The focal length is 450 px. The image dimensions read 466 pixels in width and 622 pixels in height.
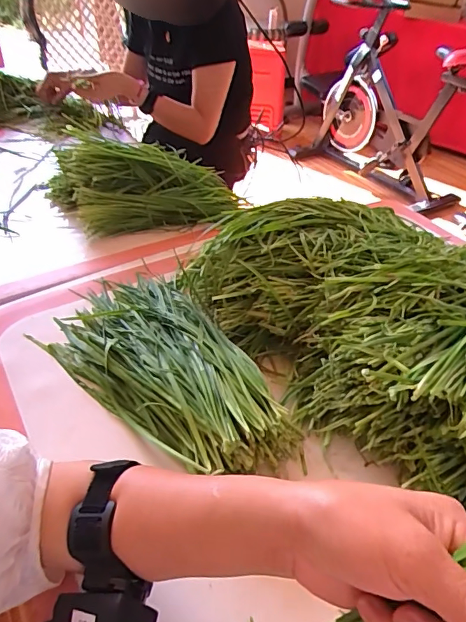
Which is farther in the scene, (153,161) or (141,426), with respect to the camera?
(153,161)

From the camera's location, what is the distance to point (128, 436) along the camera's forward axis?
1.476 ft

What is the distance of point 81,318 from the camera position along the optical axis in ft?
1.873

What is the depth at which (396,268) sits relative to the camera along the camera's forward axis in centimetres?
51.8

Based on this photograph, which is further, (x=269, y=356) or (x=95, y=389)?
(x=269, y=356)

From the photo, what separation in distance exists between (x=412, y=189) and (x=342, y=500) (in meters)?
2.621

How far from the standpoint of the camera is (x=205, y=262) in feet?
1.822

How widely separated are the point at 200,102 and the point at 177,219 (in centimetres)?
40.8

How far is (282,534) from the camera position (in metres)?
0.227

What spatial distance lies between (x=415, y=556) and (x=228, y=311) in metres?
0.380

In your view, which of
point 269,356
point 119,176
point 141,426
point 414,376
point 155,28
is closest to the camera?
point 414,376

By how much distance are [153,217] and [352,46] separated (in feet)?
7.729

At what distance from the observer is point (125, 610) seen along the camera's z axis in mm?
275

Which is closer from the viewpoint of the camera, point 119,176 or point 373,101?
point 119,176

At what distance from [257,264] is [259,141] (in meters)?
0.835

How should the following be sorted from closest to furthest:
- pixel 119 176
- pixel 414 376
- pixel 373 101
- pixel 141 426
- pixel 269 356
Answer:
pixel 414 376, pixel 141 426, pixel 269 356, pixel 119 176, pixel 373 101

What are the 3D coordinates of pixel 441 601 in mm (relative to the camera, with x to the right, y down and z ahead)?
(84, 117, 183)

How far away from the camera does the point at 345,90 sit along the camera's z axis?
97.74 inches

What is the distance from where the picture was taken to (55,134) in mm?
1001

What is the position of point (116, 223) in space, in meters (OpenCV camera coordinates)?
(-0.187, -0.141, 0.727)

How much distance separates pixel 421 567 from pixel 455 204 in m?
2.553

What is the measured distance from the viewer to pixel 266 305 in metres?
0.525

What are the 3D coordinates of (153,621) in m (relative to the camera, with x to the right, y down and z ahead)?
(-0.050, 0.192, 0.281)
